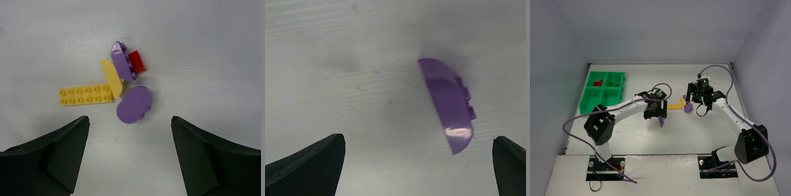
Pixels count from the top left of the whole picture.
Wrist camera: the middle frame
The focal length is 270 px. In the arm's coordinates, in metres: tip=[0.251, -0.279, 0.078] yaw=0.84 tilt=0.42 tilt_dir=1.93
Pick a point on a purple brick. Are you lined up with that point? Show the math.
Purple brick: at (449, 104)
Going straight down, the gripper lands at: (404, 96)
Offset right in the image ≈ 0.026 m
Offset up in the image ≈ 0.004 m
Image right, in the arm's axes = (cos(yaw), sin(yaw)) = (cos(0.84), sin(0.84)) = (0.667, 0.745)
Image up, in the arm's axes = (-sin(yaw), cos(yaw)) = (-0.745, 0.667)
Move = offset right * image right + offset up * image up = 0.026 * (0.667, 0.745) + 0.004 * (-0.745, 0.667) = (0.014, 0.022) m
Target = tip + move = (0.251, -0.279) + (0.014, 0.022) = (0.265, -0.257) m
Length of the move = sqrt(0.014^2 + 0.022^2) = 0.026 m
Lined up (within 0.02 m)? 0.026 >= 0.02, so no
